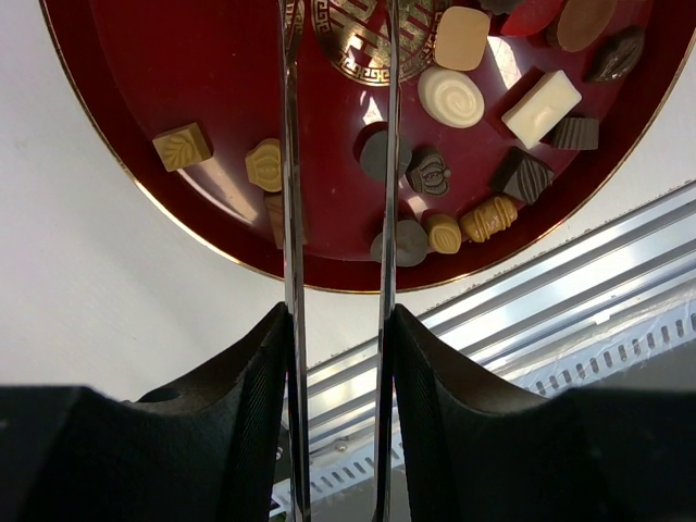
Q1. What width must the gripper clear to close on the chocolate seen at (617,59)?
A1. 2.0 centimetres

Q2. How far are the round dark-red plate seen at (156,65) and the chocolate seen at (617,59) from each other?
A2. 23.7 centimetres

